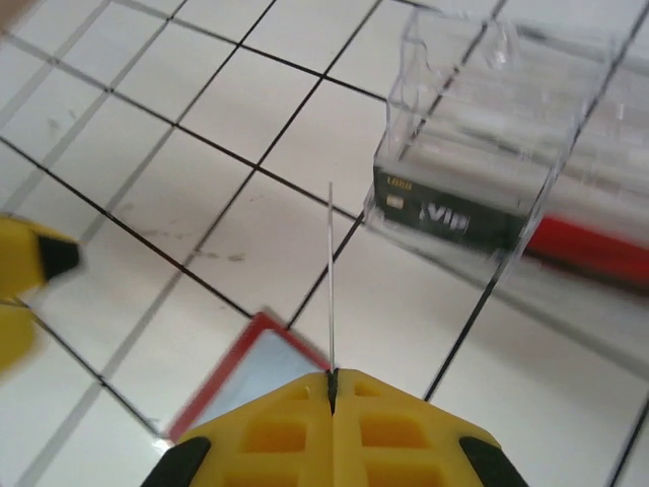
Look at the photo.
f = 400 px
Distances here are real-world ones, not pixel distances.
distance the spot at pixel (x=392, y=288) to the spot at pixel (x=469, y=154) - 113 millimetres
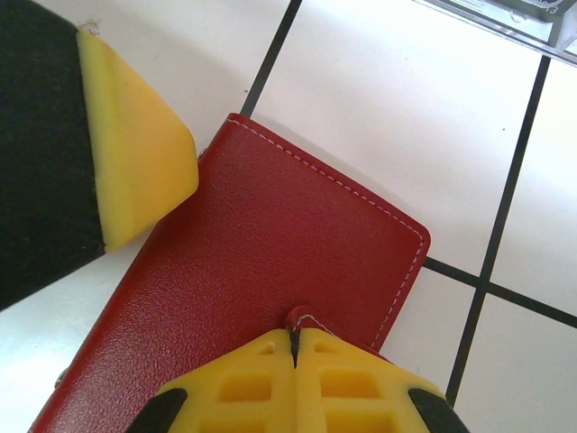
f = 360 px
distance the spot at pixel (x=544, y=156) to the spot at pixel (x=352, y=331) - 100 millimetres
